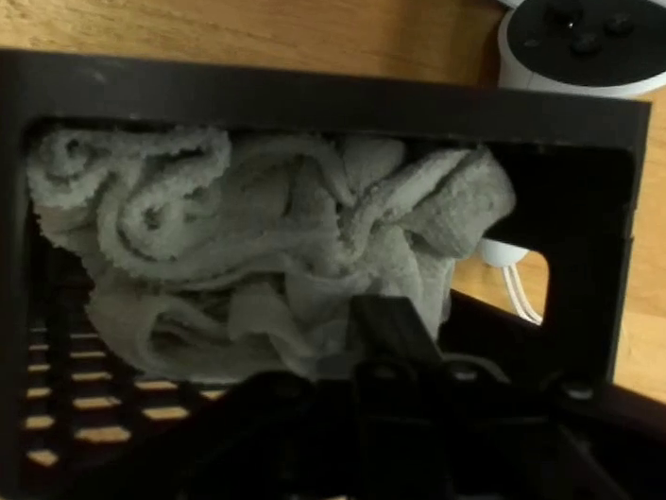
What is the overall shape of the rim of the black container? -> Rectangular
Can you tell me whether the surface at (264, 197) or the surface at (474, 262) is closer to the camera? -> the surface at (264, 197)
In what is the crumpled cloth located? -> In a black basket
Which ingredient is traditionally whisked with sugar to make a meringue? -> Egg whites
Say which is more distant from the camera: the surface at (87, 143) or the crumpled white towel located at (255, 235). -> the crumpled white towel located at (255, 235)
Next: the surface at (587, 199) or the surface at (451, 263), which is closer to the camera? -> the surface at (587, 199)
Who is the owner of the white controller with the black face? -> The owner of the controller cannot be determined from the photo.
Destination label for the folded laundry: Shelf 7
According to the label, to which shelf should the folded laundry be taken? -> Shelf 7
